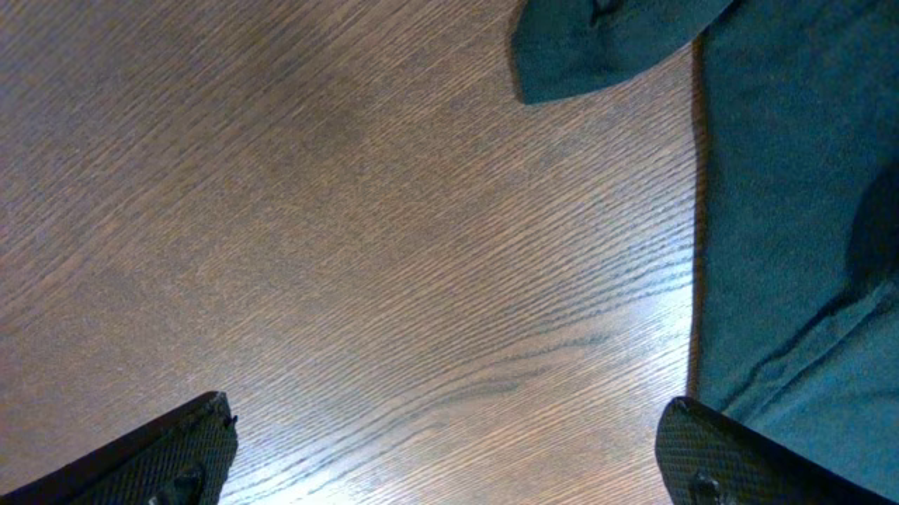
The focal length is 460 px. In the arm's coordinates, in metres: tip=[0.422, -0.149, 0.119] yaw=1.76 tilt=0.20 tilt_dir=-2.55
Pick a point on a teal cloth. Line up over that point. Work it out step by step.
Teal cloth: pixel (794, 211)
Where the gripper would land: (468, 261)
Error right in the image ≈ 0.142 m
Error up in the image ≈ 0.028 m
Image right, in the arm's axes = (cos(yaw), sin(yaw)) = (cos(1.76), sin(1.76)) = (-0.188, 0.982)
Image up, in the arm's axes = (-sin(yaw), cos(yaw)) = (-0.982, -0.188)
Move = error right · image right + error up · image up = 0.142 · (-0.188, 0.982) + 0.028 · (-0.982, -0.188) = (-0.054, 0.134) m
New position = tip + move = (0.422, -0.149) + (-0.054, 0.134) = (0.368, -0.015) m
Distance to move = √((-0.054)² + 0.134²) = 0.144 m
Lined up already (within 0.02 m)? 0.144 ≥ 0.02, so no
